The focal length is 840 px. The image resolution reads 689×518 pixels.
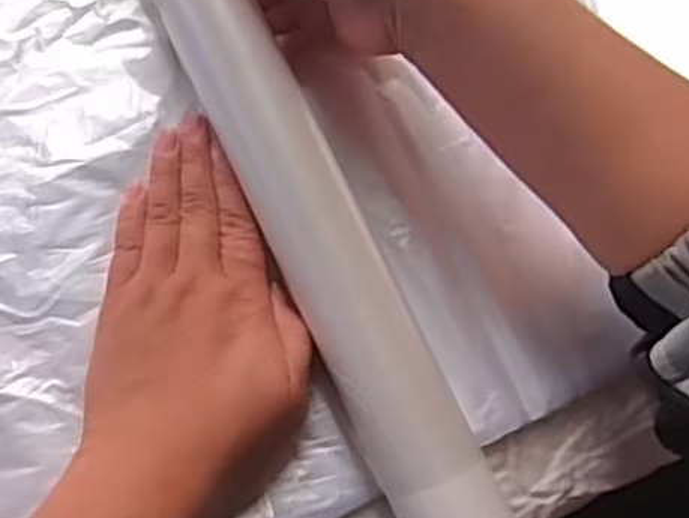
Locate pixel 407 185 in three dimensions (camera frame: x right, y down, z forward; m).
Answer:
(0.026, -0.034, 0.382)

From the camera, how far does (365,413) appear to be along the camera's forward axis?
331mm

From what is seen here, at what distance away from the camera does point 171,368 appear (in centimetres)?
31.2

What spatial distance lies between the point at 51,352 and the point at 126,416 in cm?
5.5

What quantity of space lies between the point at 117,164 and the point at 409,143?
0.431ft

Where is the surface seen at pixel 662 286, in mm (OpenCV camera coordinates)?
(103, 7, 302)

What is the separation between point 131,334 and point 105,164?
82 millimetres

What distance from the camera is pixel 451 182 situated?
1.258ft

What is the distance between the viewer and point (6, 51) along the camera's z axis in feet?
1.175

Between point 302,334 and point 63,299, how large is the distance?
3.91 inches

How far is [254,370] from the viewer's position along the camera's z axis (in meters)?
0.318

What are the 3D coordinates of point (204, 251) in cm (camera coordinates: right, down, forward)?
(-5.8, -0.3, 33.9)

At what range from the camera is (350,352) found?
33.3cm

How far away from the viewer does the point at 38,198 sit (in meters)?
0.345

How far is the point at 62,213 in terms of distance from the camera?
34.8 centimetres

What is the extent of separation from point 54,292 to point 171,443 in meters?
0.088

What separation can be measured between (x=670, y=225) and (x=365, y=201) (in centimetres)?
12.7

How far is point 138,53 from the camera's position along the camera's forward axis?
36.7 cm
